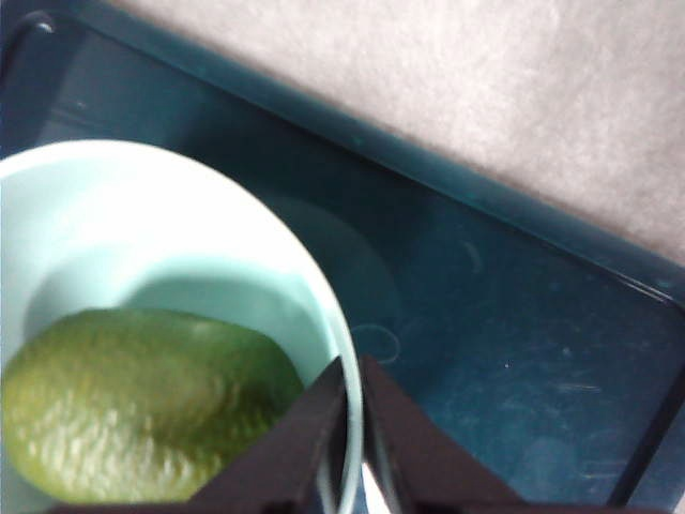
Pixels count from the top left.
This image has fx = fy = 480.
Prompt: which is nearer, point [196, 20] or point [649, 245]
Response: Point [649, 245]

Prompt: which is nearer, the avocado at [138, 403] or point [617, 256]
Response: The avocado at [138, 403]

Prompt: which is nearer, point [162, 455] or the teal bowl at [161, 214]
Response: Point [162, 455]

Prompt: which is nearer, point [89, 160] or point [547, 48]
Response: Point [89, 160]

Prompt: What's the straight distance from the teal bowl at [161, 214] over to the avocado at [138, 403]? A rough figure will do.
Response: 0.05 m

